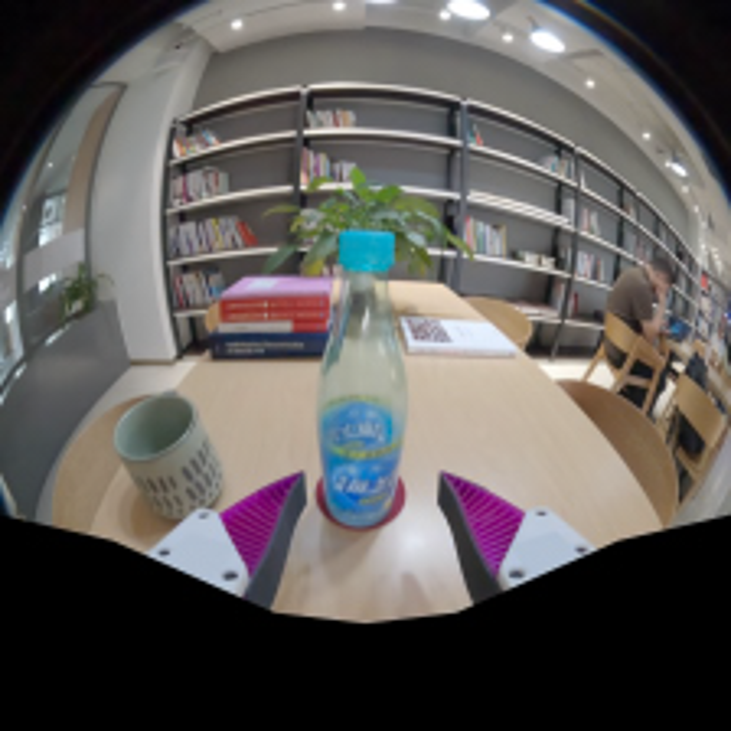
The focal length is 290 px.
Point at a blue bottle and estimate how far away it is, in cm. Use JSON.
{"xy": [360, 403], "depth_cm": 16.3}
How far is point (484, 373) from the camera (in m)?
0.48
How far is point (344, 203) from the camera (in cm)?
63.3
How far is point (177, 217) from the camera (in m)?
1.66
